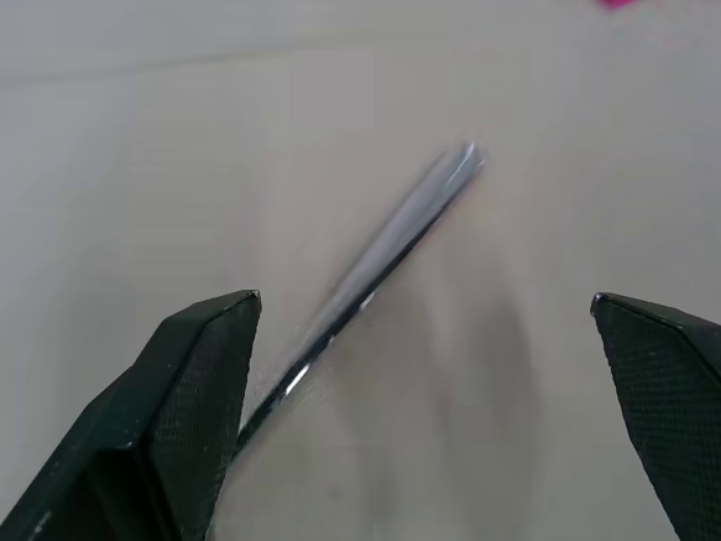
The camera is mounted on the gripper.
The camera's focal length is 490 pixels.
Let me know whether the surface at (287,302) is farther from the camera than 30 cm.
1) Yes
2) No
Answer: 2)
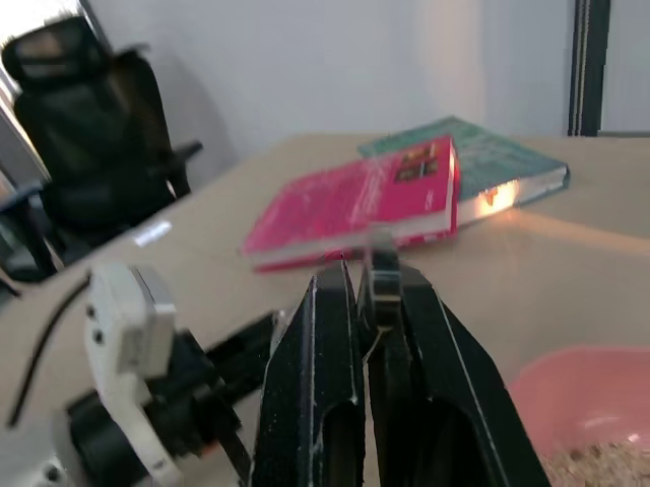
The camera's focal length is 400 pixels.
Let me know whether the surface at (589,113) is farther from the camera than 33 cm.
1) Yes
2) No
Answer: 1)
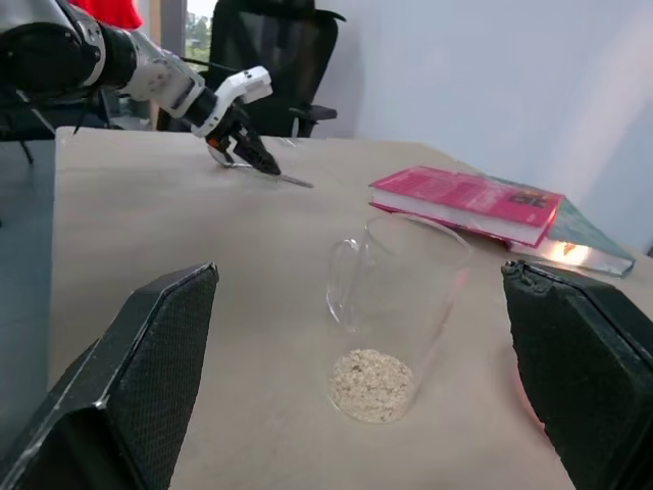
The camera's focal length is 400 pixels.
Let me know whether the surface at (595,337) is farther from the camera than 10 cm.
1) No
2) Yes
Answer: 1)
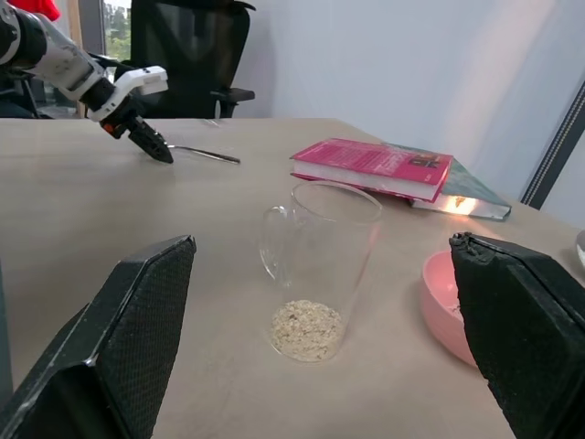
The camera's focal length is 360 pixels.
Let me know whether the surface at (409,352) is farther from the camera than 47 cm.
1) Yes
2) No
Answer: 2)
